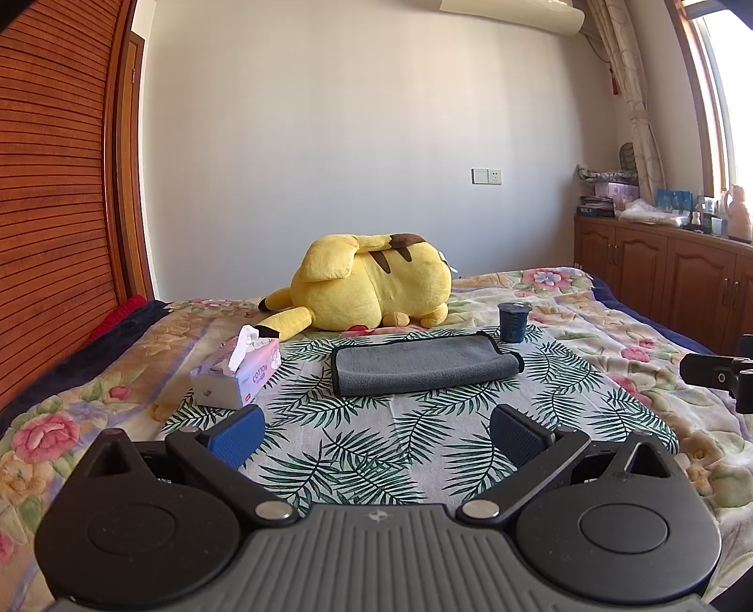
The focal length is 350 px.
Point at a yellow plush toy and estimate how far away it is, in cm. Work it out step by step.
Pixel: (348, 281)
Endpoints: (350, 235), (358, 324)
Apparent size = sqrt((358 - 350)^2 + (324 - 235)^2) = 89 px
Real size: about 21.2 cm
Distance from the camera = focal length * real size / apparent size = 350 * 21.2 / 89 = 83.4 cm
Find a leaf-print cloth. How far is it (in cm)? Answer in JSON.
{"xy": [406, 447], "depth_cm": 38.4}
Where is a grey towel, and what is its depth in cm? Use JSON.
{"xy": [404, 366], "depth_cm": 56.0}
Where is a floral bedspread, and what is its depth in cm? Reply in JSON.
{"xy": [140, 391], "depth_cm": 50.8}
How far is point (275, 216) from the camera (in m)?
1.709
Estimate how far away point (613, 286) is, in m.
1.547
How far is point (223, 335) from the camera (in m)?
0.787
